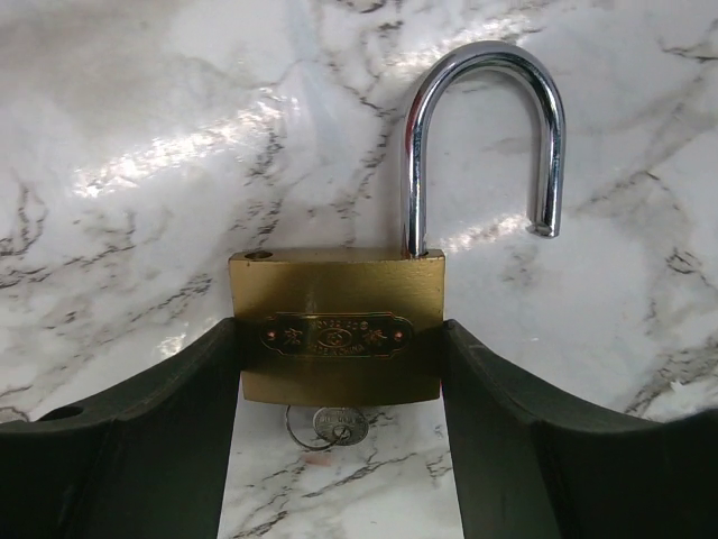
Estimate how far from the lens pixel (541,219) is.
Answer:
15.0 cm
Pixel (541,219) from pixel (223,447), distance?
Answer:
12.3 cm
distance camera pixel (37,307)
Answer:
14.6 cm
Under 7 cm from the camera, pixel (171,94)? Return a boolean.
Answer:
false
